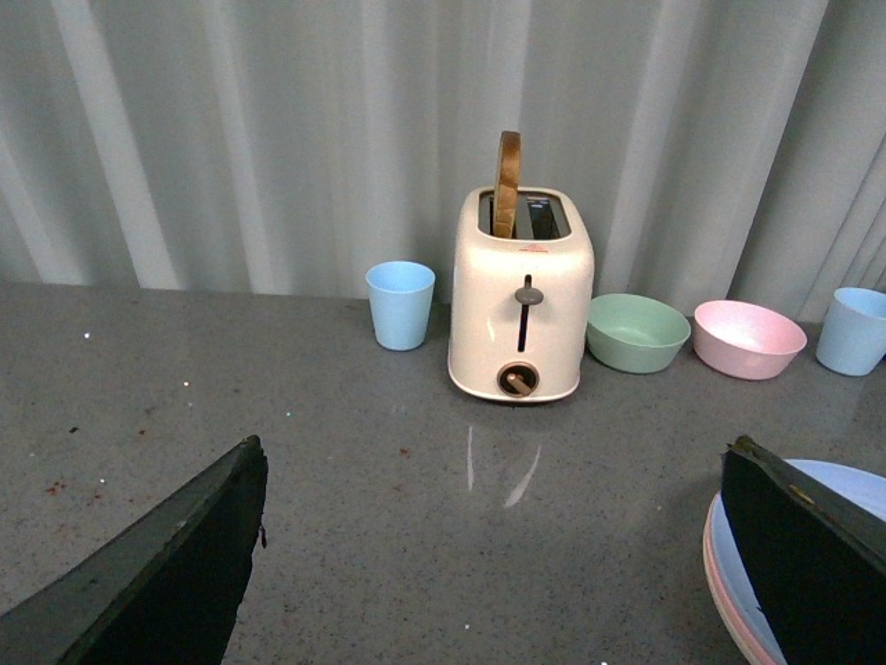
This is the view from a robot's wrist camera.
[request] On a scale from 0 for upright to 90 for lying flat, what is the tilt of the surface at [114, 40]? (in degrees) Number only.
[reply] 1
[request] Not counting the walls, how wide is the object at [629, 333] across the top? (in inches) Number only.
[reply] 4.9
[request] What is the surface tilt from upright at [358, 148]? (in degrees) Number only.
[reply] 3
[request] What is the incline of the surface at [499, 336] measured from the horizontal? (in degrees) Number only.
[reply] 89
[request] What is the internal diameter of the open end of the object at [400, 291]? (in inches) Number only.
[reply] 2.9
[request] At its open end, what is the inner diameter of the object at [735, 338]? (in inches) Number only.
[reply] 4.4
